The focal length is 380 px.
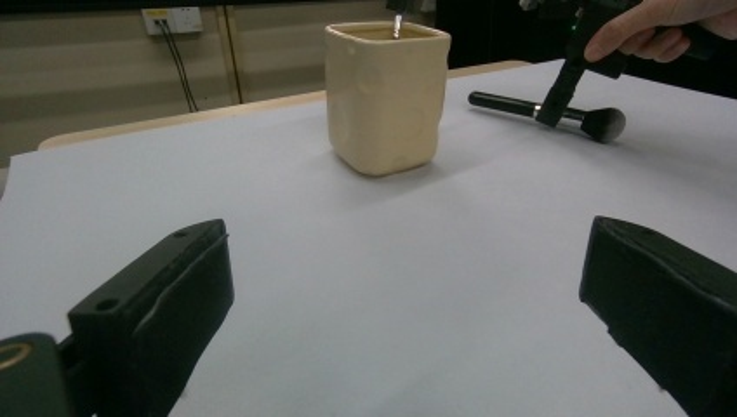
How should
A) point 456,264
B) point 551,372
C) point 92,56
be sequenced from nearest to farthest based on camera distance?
point 551,372 < point 456,264 < point 92,56

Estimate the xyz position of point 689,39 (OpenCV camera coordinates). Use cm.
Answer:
(28.2, -14.9, 33.0)

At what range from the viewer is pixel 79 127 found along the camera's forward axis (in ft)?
4.012

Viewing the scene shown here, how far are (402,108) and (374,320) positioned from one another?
0.164m

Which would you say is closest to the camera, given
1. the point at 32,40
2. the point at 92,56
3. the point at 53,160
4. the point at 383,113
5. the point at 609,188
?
the point at 383,113

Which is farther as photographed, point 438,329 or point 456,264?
point 456,264

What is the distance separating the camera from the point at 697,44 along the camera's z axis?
328mm

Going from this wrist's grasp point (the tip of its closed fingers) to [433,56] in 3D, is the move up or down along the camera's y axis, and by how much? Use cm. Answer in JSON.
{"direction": "up", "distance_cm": 12.0}

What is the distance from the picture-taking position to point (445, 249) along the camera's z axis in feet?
0.809

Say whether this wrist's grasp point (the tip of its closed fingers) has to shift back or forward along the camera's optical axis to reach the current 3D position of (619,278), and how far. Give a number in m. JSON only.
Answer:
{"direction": "back", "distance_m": 0.034}

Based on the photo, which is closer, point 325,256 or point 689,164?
point 325,256

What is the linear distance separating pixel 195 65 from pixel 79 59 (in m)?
0.333

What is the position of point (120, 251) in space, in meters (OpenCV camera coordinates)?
(-0.159, 0.027, 0.240)

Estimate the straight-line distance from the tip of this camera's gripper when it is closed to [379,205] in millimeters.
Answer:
174

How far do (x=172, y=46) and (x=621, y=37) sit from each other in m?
1.345

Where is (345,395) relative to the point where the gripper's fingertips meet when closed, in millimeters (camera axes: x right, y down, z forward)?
(-20, 74, 51)

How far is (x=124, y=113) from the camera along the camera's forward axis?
4.186 feet

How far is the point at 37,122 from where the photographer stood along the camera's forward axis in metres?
1.157

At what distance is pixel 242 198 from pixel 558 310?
8.99 inches

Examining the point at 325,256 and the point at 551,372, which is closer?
the point at 551,372

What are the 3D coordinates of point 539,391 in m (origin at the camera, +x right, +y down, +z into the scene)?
(0.076, 0.082, 0.167)

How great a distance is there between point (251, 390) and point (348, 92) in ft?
0.684

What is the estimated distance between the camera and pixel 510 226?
0.268 meters

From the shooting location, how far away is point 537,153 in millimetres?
366

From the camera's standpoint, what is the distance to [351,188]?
1.007ft

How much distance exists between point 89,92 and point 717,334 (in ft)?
5.015

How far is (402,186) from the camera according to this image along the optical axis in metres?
0.310
